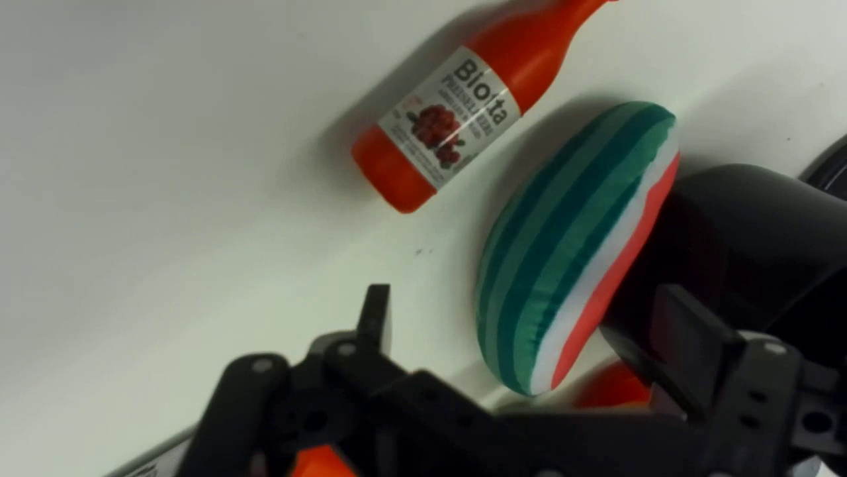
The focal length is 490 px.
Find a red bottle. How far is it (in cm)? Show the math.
Pixel: (456, 112)
Edge pixels: (454, 52), (516, 121)
Size in the image = √((516 − 454)² + (121 − 52)²) = 93 px
Real size ≈ 3.0 cm
Depth = focal length × real size / size in the image = 490 × 3.0 / 93 = 15.8 cm
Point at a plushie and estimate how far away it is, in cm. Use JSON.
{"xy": [562, 252], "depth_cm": 17.2}
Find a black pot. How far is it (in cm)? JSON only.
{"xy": [734, 218], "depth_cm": 18.2}
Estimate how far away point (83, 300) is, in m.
0.180
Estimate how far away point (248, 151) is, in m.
0.172
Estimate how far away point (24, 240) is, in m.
0.167
